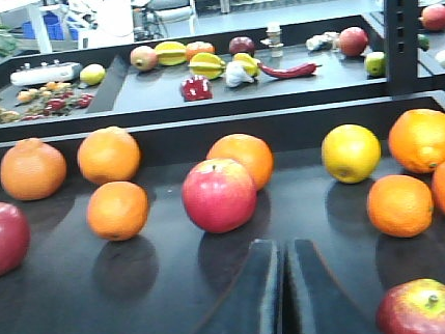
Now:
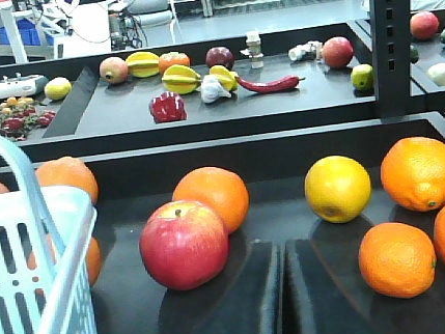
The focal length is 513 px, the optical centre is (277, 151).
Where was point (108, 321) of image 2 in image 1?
[155, 255]
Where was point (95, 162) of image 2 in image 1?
[136, 132]
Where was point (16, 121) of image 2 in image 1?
[57, 102]
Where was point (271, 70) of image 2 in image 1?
[290, 58]
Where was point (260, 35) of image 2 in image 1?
[280, 26]
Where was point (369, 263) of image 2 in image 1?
[376, 207]
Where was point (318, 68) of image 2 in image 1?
[334, 57]
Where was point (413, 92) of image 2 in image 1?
[420, 74]
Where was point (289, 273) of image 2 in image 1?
on the gripper
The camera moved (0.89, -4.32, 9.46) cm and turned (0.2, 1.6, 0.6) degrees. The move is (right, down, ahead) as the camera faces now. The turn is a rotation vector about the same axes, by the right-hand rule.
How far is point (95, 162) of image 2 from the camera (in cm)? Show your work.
In image 1: (136, 132)
Lens distortion: small
Without the rotation = (136, 132) rotated by (-0.2, -1.6, -0.6) degrees = (120, 135)
Disparity in y = 135 - 162 = -27 px
Pixels from centre = 135 - 151 = -16 px
Depth = (focal length · move down - pixels from centre · move ahead) / disparity = (513 · (-4.32) - (-16) · 9.46) / (-27) = (-2216.16 - (-151.36)) / (-27) = -2064.8 / (-27) = 76.5 cm
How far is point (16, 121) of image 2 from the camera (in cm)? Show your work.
In image 1: (57, 102)
Lens distortion: small
Without the rotation = (57, 102) rotated by (-0.2, -1.6, -0.6) degrees = (39, 106)
Disparity in x = 39 - 16 = 23 px
Pixels from centre = 39 - 277 = -238 px
Depth = (focal length · move right - pixels from centre · move ahead) / disparity = (513 · 0.89 - (-238) · 9.46) / 23 = (456.57 - (-2251.48)) / 23 = 2708.05 / 23 = 117.7 cm
